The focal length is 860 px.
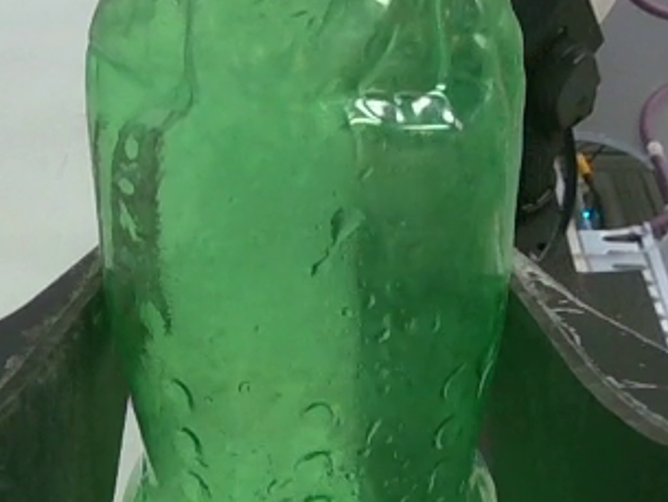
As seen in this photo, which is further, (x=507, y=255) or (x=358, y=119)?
(x=507, y=255)

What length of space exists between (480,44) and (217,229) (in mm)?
38

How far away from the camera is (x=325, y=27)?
0.093 m

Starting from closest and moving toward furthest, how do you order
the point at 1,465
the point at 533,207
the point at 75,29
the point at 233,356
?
1. the point at 1,465
2. the point at 233,356
3. the point at 533,207
4. the point at 75,29

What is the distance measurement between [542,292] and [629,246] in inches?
14.40

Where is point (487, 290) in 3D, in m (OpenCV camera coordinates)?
(0.020, 0.005, 0.113)

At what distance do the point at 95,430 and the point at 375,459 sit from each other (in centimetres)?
3.9

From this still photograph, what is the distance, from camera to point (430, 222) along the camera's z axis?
0.102 m

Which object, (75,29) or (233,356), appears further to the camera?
(75,29)

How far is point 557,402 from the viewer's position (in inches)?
4.03

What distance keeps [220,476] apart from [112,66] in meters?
0.054

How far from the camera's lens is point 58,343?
0.335 ft

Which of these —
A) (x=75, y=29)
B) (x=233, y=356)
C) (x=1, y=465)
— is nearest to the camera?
(x=1, y=465)

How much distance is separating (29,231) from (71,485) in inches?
15.40

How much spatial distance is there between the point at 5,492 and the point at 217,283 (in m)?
0.032

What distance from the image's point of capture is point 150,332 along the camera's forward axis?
0.360 feet

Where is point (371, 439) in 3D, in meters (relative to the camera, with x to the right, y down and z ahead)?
(0.005, 0.023, 0.111)

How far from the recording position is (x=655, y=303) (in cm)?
43.6

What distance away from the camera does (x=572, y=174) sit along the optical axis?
0.459 meters

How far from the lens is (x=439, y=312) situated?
0.107 m

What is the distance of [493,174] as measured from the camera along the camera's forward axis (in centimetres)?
10.6

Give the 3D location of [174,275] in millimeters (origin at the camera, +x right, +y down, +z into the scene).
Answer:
(-19, 3, 104)

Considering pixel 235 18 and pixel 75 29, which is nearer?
pixel 235 18
